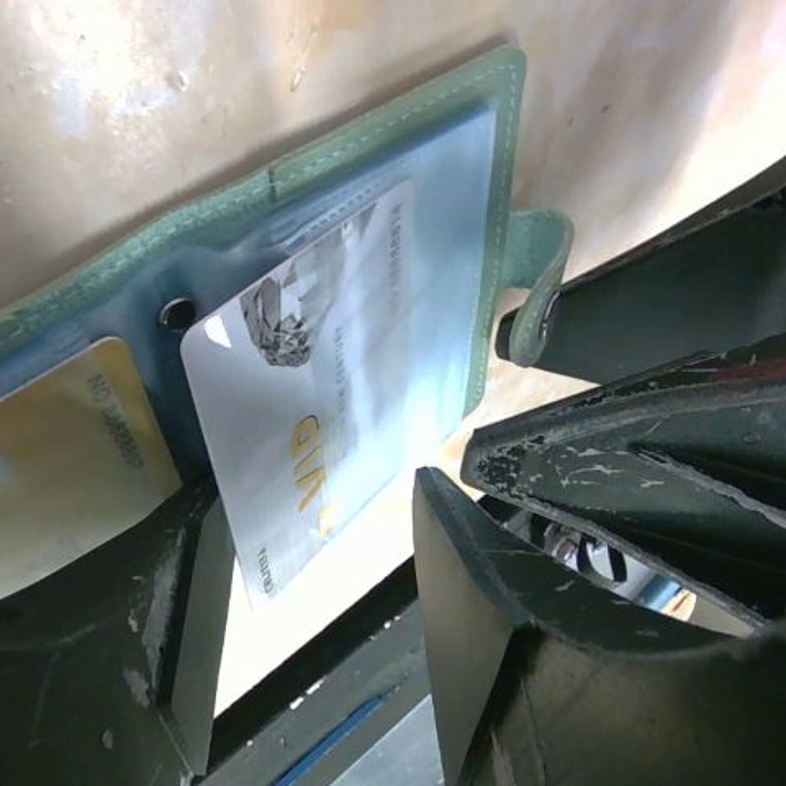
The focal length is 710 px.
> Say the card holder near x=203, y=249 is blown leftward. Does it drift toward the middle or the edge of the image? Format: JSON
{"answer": "the edge"}
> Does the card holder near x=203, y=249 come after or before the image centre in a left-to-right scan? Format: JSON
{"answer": "before"}
